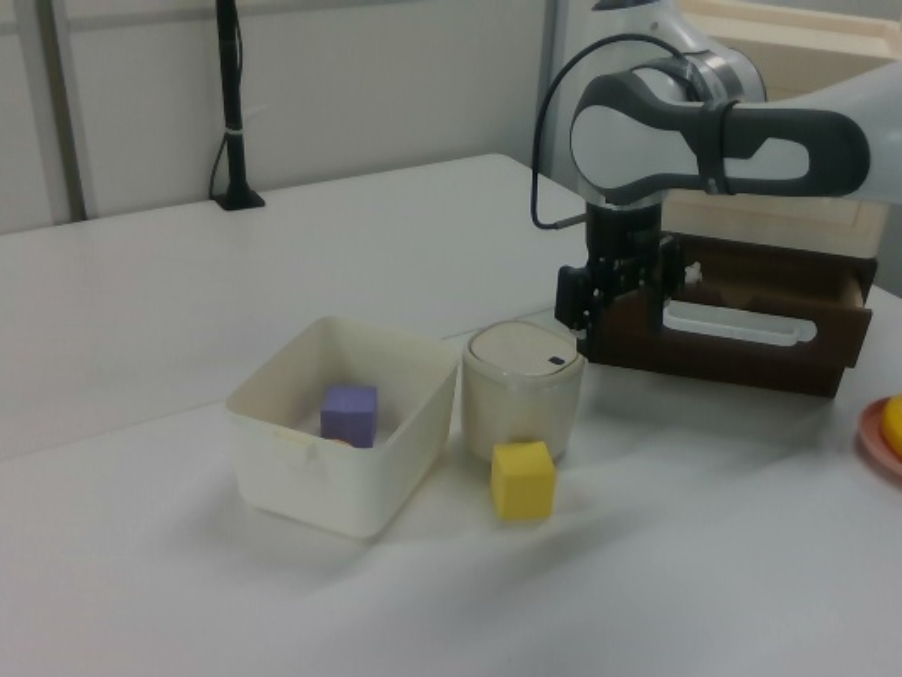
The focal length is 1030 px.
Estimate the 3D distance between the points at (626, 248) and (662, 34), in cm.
20.3
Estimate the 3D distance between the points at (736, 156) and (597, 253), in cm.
27.8
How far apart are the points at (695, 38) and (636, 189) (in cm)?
15.1
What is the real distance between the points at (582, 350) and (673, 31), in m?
0.328
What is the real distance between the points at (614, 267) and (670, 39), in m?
0.234
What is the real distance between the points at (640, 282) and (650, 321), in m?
0.071
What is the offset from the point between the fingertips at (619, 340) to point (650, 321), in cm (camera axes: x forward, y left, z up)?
1.9, -3.4, 2.1
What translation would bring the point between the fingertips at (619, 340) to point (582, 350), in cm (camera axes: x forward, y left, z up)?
-3.4, 4.1, -1.3
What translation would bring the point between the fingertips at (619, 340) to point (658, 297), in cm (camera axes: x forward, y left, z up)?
-0.8, -4.0, 4.4
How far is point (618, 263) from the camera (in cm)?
101.8
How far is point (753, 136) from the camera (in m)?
0.722
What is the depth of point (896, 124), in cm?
67.7
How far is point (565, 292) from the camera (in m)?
1.013
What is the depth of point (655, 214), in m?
0.979
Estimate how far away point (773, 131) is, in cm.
71.2
